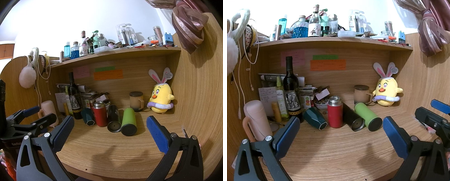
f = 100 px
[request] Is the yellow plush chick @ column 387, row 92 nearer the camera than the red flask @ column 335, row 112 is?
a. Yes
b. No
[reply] b. No
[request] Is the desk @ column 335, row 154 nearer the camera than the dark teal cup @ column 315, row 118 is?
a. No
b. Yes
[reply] b. Yes
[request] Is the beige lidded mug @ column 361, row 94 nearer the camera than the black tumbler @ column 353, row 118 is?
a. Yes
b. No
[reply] b. No
